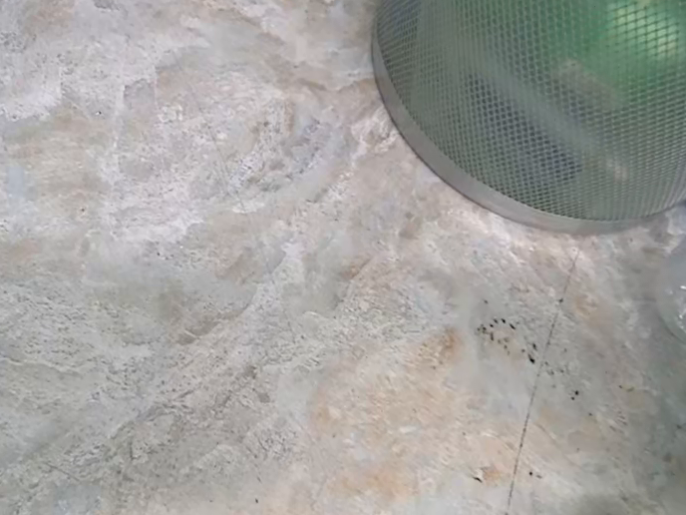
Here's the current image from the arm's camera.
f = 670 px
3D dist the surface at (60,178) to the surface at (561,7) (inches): 9.6
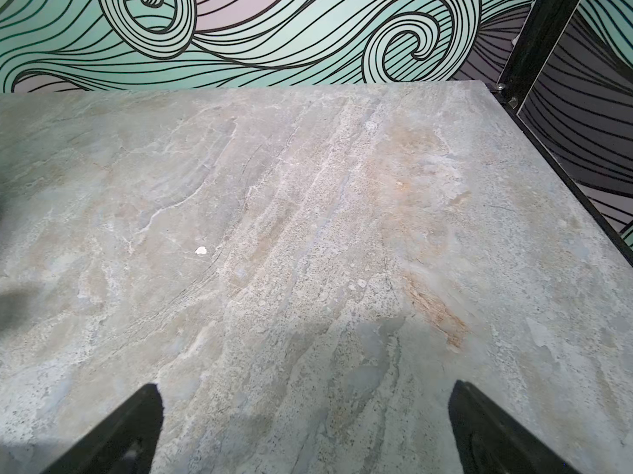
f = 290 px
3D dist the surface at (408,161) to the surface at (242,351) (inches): 8.7
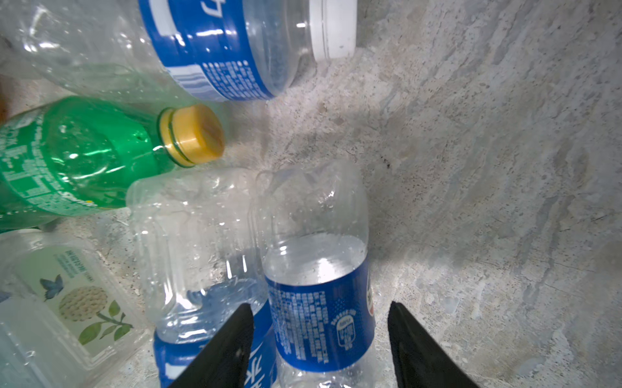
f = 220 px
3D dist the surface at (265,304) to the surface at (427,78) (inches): 6.2
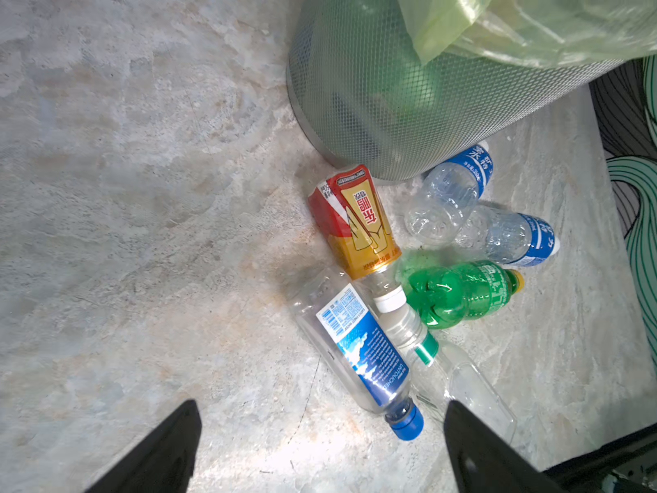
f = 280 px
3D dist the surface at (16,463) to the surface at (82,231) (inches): 5.8
